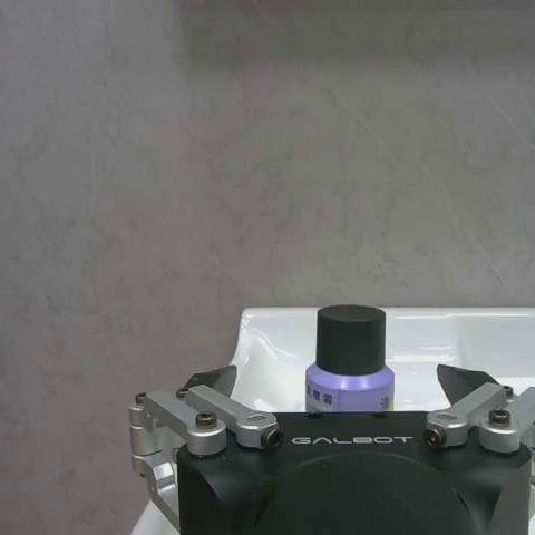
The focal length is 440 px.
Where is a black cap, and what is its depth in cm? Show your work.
Position in the image: (351, 329)
Edge pixels: (317, 340), (385, 340)
Size in the image = 385 − 317 = 68 px
True size ≈ 3.3 cm
Depth = focal length × true size ÷ size in the image = 440 × 3.3 ÷ 68 = 21.4 cm
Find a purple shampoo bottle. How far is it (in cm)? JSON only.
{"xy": [349, 379], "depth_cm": 20.3}
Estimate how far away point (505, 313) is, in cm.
44.3
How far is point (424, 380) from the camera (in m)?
0.405
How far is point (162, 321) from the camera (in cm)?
46.7
